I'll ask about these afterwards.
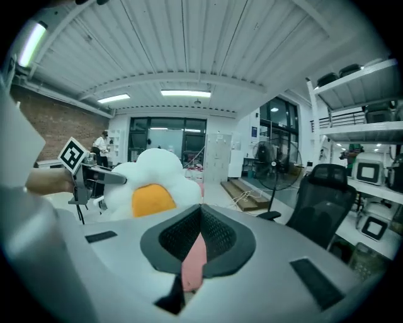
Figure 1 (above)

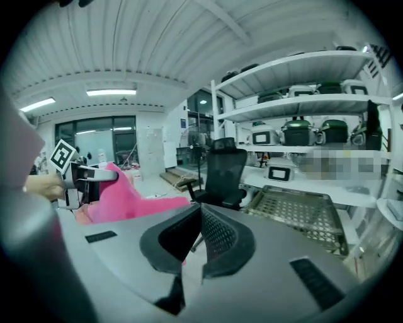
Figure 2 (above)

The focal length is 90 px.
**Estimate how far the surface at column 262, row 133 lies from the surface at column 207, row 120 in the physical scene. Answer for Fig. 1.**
2.84 m.

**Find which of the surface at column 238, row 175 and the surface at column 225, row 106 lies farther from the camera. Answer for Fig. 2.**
The surface at column 225, row 106.

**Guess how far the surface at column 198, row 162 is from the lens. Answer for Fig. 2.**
1.89 m.

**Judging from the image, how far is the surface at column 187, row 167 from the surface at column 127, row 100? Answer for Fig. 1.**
3.44 m.

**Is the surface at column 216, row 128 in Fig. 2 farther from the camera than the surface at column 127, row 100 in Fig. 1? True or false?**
False.

